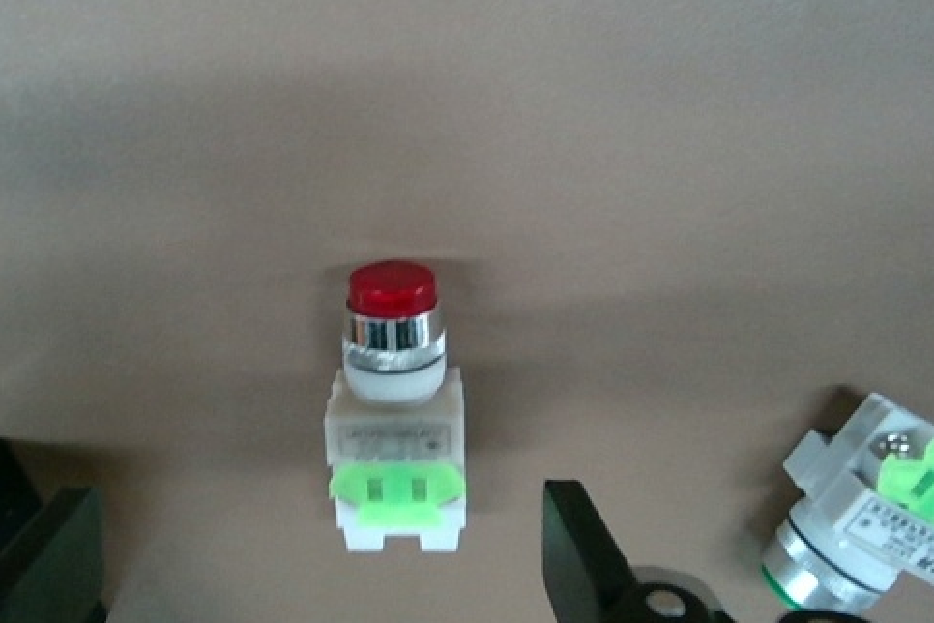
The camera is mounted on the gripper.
Do you need to move left to be aligned with the red button near (401, 413)?
Answer:
no
Question for the scene: gripper goes 0.5 inches ahead in its facing direction — is the red button near (401, 413) still beyond it?
Answer:
yes
